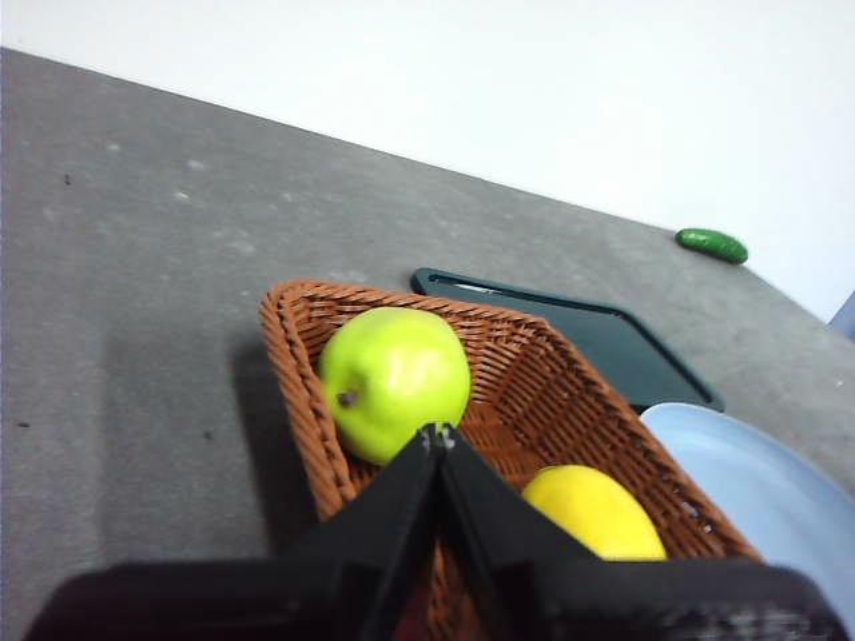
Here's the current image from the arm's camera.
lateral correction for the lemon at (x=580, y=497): Right.
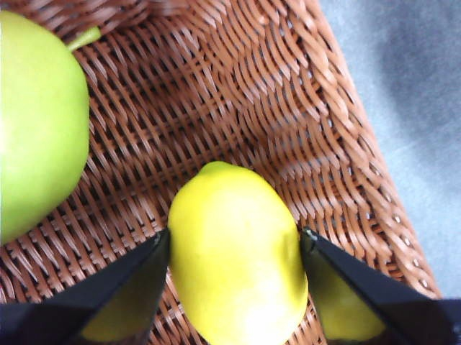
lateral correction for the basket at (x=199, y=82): Left.
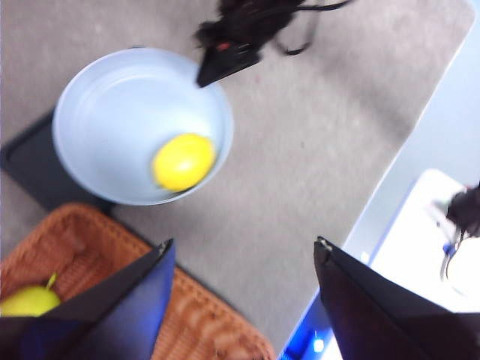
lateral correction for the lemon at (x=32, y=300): Left.
